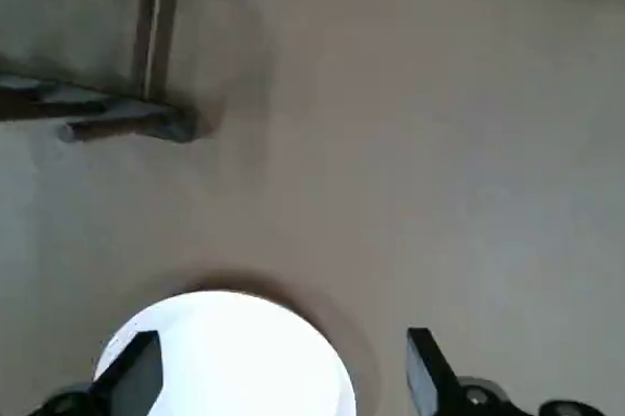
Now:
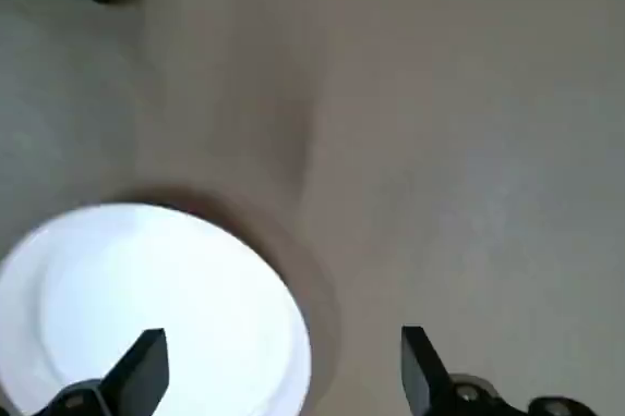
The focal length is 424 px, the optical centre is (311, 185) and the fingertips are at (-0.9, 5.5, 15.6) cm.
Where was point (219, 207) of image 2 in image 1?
[277, 287]
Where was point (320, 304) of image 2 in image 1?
[362, 362]
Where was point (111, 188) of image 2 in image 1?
[189, 277]
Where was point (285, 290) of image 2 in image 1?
[333, 351]
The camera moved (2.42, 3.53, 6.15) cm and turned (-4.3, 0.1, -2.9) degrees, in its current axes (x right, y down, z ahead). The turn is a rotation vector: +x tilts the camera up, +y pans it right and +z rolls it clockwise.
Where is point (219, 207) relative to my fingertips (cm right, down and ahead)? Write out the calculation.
Same point in image 1: (277, 287)
Lens distortion: small
Corrected for the turn = (277, 287) rotated by (4.3, -0.1, 2.9) degrees = (273, 252)
Disparity in x = 273 - 219 = 54 px
Pixels from centre = 273 - 311 = -38 px
Depth = (focal length * move right - pixels from centre * move ahead) / disparity = (424 * 2.42 - (-38) * 6.15) / 54 = (1026.08 - (-233.7)) / 54 = 1259.78 / 54 = 23.3 cm
Right of the camera = (x - centre x) * depth / focal length = (219 - 311) * 23.3 / 424 = -5.1 cm
Down from the camera = (y - centre y) * depth / focal length = (207 - 185) * 23.3 / 424 = 1.2 cm
From the fingertips = (right, down, depth) - fingertips = (-5.1, 1.2, 23.3) - (-0.9, 5.5, 15.6) = (-4.2, -4.3, 7.7) cm
Would the fingertips close on that exact spot? no
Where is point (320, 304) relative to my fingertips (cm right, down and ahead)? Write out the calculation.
Same point in image 1: (362, 362)
Lens distortion: small
Corrected for the turn = (362, 362) rotated by (4.3, -0.1, 2.9) degrees = (352, 328)
Disparity in x = 352 - 320 = 32 px
Pixels from centre = 352 - 311 = 41 px
Depth = (focal length * move right - pixels from centre * move ahead) / disparity = (424 * 2.42 - 41 * 6.15) / 32 = (1026.08 - 252.15) / 32 = 773.93 / 32 = 24.2 cm
Right of the camera = (x - centre x) * depth / focal length = (320 - 311) * 24.2 / 424 = 0.5 cm
Down from the camera = (y - centre y) * depth / focal length = (304 - 185) * 24.2 / 424 = 6.8 cm
From the fingertips = (right, down, depth) - fingertips = (0.5, 6.8, 24.2) - (-0.9, 5.5, 15.6) = (1.4, 1.3, 8.6) cm
Would the fingertips close on that exact spot? no
